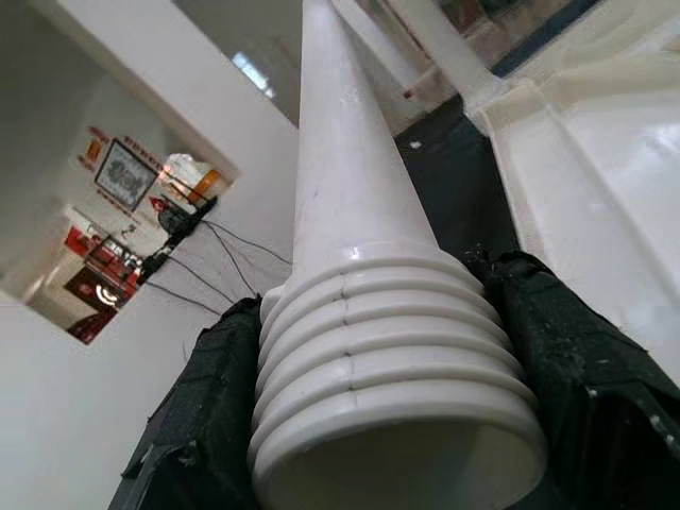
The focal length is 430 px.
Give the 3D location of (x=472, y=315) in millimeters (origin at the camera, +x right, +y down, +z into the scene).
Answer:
(20, 10, 67)

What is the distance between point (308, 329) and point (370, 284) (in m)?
0.012

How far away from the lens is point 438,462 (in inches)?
2.93

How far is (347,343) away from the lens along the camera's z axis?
0.204ft

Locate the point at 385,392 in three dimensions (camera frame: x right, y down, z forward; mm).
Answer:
(6, 19, 57)

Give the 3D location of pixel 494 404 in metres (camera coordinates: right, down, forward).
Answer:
(0.021, 0.021, 0.060)

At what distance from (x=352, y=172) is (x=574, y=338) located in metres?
0.058

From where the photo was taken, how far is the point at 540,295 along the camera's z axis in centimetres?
7.3

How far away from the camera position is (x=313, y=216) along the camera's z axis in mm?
93

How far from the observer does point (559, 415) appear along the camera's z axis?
0.200 feet

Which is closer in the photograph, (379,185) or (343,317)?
(343,317)

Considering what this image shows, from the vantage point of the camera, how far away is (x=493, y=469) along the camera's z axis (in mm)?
72

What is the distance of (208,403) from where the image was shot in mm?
62

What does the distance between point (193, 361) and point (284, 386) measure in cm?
1.9

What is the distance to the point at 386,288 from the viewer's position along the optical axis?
6.9cm

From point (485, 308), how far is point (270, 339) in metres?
0.037

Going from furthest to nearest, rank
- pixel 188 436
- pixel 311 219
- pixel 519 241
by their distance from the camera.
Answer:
pixel 519 241 > pixel 311 219 > pixel 188 436

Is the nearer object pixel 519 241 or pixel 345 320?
pixel 345 320

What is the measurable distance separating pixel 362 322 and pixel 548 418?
0.031 meters

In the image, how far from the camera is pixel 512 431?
62mm

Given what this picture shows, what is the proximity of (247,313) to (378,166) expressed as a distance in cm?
4.7

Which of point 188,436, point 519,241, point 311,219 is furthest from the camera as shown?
point 519,241

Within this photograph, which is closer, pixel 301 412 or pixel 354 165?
pixel 301 412
